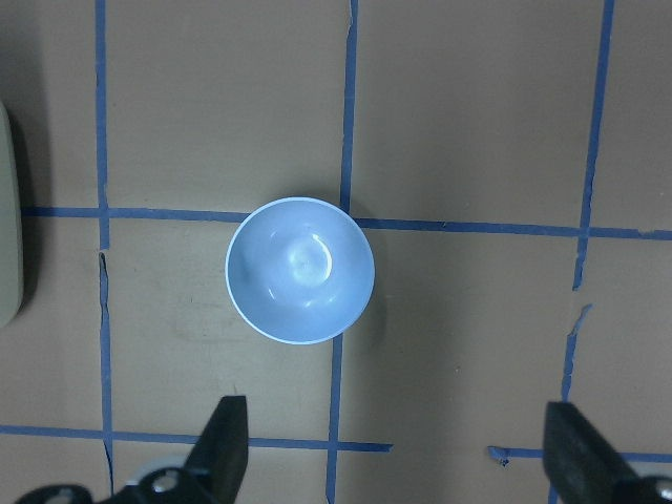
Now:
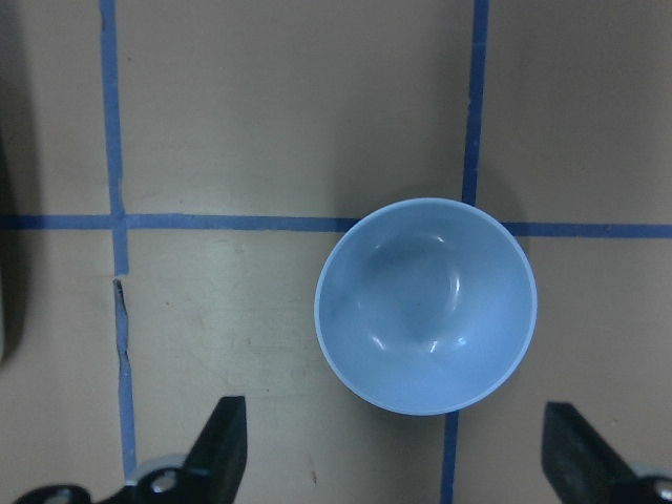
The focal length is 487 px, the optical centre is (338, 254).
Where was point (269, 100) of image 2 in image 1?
[209, 129]
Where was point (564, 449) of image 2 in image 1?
on the gripper
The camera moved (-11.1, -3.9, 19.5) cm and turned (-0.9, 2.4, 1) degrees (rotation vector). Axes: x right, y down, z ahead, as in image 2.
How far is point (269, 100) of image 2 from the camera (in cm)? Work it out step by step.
In image 1: (209, 129)
Lens distortion: small
Without the rotation = (209, 129) rotated by (0.9, -2.4, -1) degrees = (184, 122)
Parallax in x = 184 − 269 = -85 px
Pixels from centre = 184 − 338 = -154 px
Depth = (focal length × move right − pixels from centre × move ahead) ÷ parallax = (487 × (-11.1) − (-154) × 19.5) ÷ (-85) = (-5405.7 − (-3003)) ÷ (-85) = -2402.7 ÷ (-85) = 28.3 cm
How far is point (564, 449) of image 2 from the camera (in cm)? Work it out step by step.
In image 1: it moves with the camera, so can't triangulate
Depth ≈ 13.1 cm
